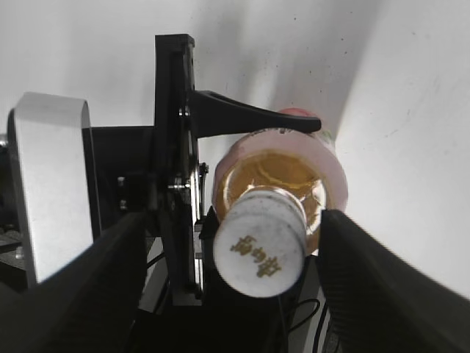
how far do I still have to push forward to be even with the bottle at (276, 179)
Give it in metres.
0.026
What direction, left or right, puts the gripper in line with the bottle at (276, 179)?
right
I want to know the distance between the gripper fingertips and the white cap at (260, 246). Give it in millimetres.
17
